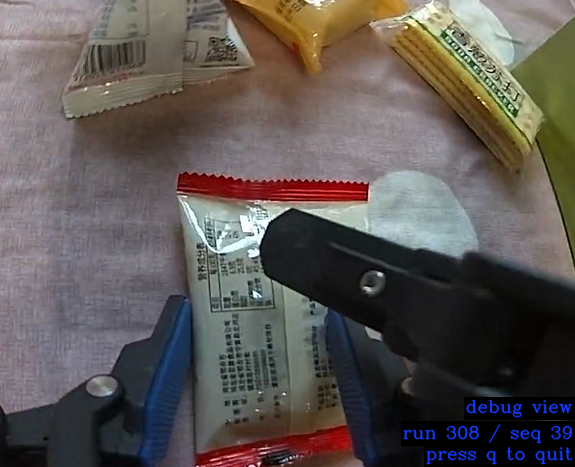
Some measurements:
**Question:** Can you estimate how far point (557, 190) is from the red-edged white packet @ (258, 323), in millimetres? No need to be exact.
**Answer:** 215 mm

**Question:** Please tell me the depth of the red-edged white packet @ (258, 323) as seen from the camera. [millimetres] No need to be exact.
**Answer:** 124 mm

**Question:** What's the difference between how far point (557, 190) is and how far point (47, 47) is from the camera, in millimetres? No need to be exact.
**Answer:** 92 mm

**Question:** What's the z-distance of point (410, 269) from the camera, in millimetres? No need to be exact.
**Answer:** 75 mm

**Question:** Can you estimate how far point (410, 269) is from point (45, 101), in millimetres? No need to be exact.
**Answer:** 135 mm

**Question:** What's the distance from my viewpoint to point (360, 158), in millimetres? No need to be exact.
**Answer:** 173 mm

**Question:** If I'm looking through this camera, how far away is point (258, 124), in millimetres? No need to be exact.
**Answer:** 159 mm

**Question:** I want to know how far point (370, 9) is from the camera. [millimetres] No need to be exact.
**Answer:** 185 mm

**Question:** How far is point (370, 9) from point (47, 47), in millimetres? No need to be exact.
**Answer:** 153 mm

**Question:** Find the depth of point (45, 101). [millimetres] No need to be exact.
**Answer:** 128 mm

